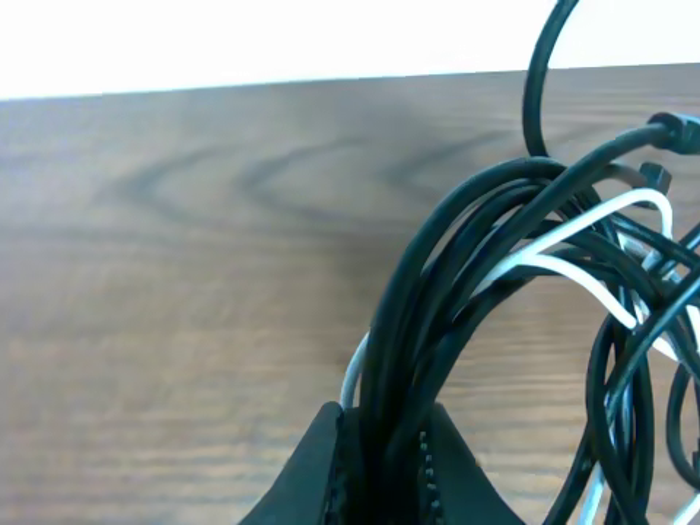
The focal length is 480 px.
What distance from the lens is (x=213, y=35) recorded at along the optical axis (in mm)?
356

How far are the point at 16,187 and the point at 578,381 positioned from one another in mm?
422

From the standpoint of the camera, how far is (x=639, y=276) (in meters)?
0.10

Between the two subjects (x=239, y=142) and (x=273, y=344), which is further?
(x=239, y=142)

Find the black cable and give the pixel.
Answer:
(500, 219)

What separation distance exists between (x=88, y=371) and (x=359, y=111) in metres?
0.27

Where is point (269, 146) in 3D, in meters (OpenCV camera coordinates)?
(-0.062, -0.090, 0.375)

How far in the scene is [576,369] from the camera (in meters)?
0.30

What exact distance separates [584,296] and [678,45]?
25.0cm

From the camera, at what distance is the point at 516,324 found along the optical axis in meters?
0.31

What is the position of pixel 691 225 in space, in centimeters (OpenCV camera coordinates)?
(26.0, -2.8, 33.9)

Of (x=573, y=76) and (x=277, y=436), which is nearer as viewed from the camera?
(x=277, y=436)

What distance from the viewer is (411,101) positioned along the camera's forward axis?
0.39m

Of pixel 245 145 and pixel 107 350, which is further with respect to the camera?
pixel 245 145

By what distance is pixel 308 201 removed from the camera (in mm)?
355

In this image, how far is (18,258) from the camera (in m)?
0.34

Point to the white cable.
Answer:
(570, 231)

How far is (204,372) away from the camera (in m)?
0.31

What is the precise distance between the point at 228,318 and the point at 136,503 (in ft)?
0.39
